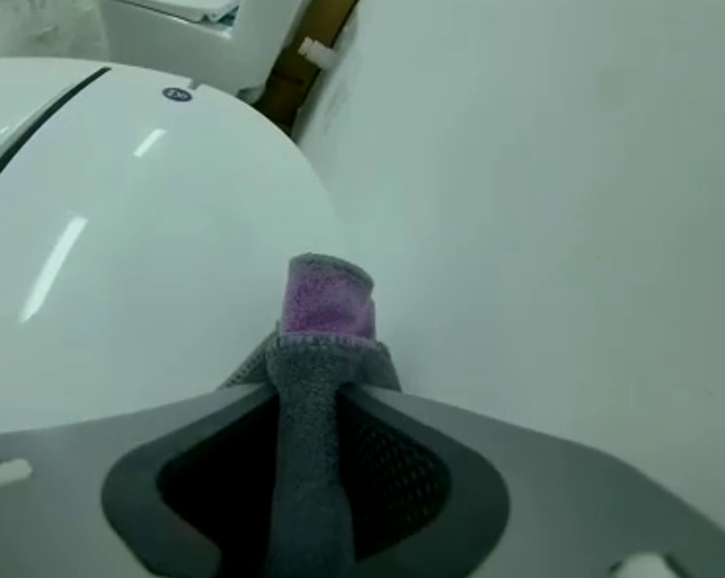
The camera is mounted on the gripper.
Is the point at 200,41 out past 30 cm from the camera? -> Yes.
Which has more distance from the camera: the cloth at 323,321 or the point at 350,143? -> The point at 350,143.
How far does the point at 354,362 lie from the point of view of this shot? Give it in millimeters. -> 106 mm.
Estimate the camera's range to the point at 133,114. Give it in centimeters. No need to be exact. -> 13 cm.
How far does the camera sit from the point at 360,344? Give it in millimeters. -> 107 mm.
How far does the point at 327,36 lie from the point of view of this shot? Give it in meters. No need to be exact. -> 0.73 m.
